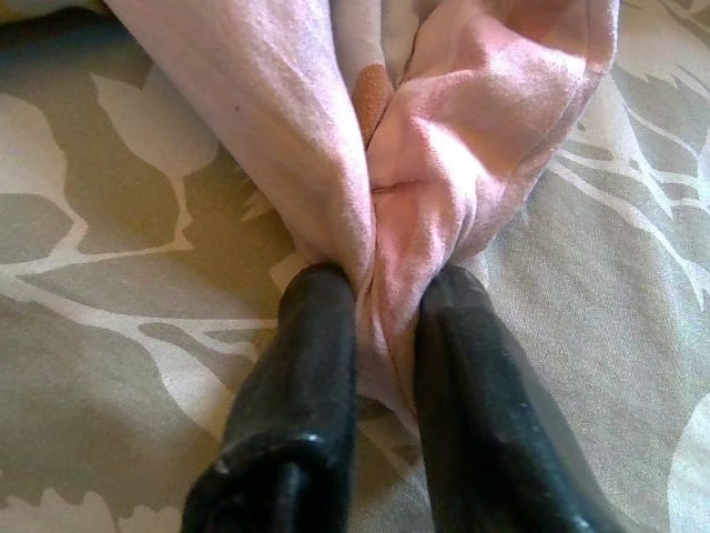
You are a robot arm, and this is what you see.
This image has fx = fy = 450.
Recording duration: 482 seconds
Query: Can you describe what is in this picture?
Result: A black two-fingered gripper is pinching a piece of pink fabric above a surface covered in leaf-patterned cloth.
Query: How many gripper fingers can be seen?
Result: Two gripper fingers can be seen.
Query: How far does the spot at pixel <417, 384> lie from the point of view of this shot? I need it in cm. A rough figure will do. Answer in JSON.
Result: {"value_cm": 8}
Query: Camera distance of the floral sheet at pixel <111, 278>? I need it in cm. A rough figure will do. Answer in JSON.
Result: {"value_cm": 9}
Query: From the camera's point of view, is the spot at pixel <685, 93> or the spot at pixel <421, 190> farther away? Answer in JSON.
Result: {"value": "spot at pixel <685, 93>"}
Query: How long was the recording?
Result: 482 seconds
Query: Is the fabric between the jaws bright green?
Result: No, it's pink.
